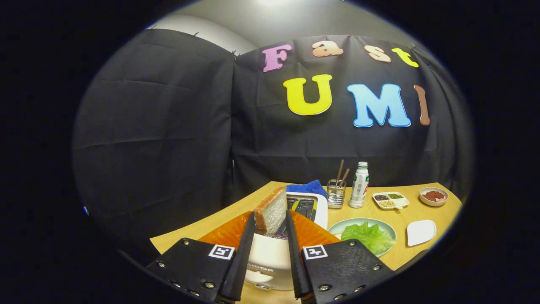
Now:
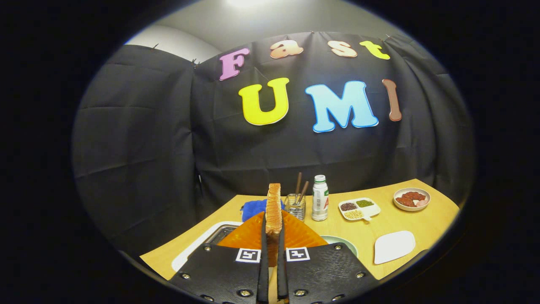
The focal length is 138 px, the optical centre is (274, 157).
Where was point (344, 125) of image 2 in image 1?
[381, 122]
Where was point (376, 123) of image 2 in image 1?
[409, 124]
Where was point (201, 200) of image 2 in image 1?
[230, 186]
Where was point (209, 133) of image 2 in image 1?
[250, 120]
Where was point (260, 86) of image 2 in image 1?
[304, 80]
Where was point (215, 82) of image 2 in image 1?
[258, 72]
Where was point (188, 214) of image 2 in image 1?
[214, 198]
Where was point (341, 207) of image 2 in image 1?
[375, 198]
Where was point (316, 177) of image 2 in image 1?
[360, 163]
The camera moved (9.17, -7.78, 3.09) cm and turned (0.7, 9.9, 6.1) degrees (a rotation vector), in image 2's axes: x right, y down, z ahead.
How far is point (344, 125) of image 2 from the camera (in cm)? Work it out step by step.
Match in image 1: (381, 122)
Lens distortion: too large to triangulate
Depth by eye ≈ 62.0 cm
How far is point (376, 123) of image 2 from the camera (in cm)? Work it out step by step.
Match in image 1: (409, 124)
Lens distortion: too large to triangulate
Depth by eye ≈ 55.4 cm
